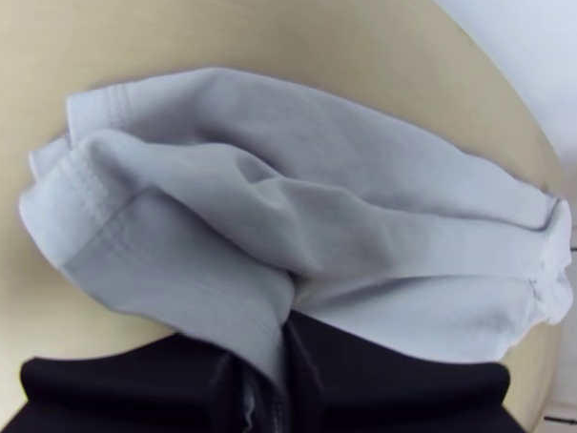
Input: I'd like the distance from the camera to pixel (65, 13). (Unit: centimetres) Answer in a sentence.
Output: The camera's distance to pixel (65, 13) comes out to 9 cm.
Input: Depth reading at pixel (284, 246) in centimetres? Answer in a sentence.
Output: The camera is separated from pixel (284, 246) by 12 cm.
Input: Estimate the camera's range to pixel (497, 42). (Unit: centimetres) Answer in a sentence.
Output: The camera is separated from pixel (497, 42) by 33 cm.
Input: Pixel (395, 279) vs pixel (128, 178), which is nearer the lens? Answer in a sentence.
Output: Weighing pixel (395, 279) against pixel (128, 178) for camera distance, the nearer is pixel (128, 178).
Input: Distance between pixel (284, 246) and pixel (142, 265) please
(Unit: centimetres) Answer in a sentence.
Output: The distance of pixel (284, 246) from pixel (142, 265) is about 5 cm.
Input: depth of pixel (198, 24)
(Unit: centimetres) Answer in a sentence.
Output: The distance from the camera to pixel (198, 24) is 12 cm.
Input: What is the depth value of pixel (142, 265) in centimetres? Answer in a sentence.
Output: Relative to the camera, pixel (142, 265) sits at a depth of 9 cm.
